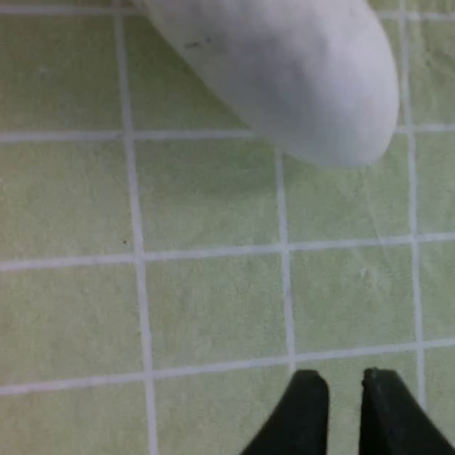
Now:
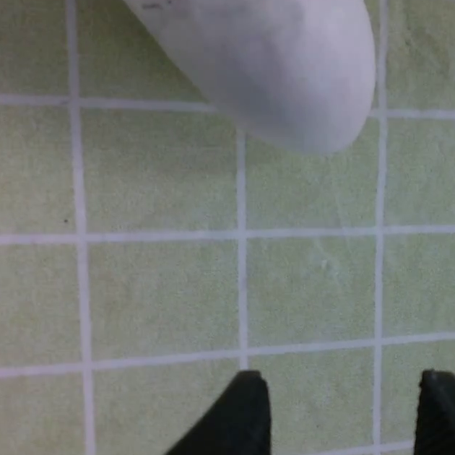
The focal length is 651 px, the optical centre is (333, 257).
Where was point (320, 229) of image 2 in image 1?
[356, 239]
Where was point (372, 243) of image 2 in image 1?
[407, 250]
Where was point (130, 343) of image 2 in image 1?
[186, 353]
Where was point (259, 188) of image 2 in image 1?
[298, 204]
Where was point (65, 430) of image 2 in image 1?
[129, 437]
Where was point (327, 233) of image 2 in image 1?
[363, 243]
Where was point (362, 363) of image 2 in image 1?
[406, 366]
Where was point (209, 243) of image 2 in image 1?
[254, 257]
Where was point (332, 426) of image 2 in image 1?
hidden
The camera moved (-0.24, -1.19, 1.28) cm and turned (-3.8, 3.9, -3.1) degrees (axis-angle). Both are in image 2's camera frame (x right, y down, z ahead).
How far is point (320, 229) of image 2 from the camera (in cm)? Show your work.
In image 1: (356, 239)
Lens distortion: small
Without the rotation = (356, 239) rotated by (3.8, -3.9, 3.1) degrees = (314, 196)
Shift in y = 196 - 229 = -33 px
Pixels from centre = 196 - 257 = -61 px
Depth = (focal length * move down - pixels from centre * move ahead) / shift = (651 * (-1.19) - (-61) * 1.28) / (-33) = (-774.69 - (-78.08)) / (-33) = -696.61 / (-33) = 21.1 cm
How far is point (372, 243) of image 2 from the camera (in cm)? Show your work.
In image 1: (407, 250)
Lens distortion: small
Without the rotation = (407, 250) rotated by (3.8, -3.9, 3.1) degrees = (364, 210)
Shift in y = 210 - 243 = -33 px
Pixels from centre = 210 - 257 = -47 px
Depth = (focal length * move down - pixels from centre * move ahead) / shift = (651 * (-1.19) - (-47) * 1.28) / (-33) = (-774.69 - (-60.16)) / (-33) = -714.53 / (-33) = 21.7 cm
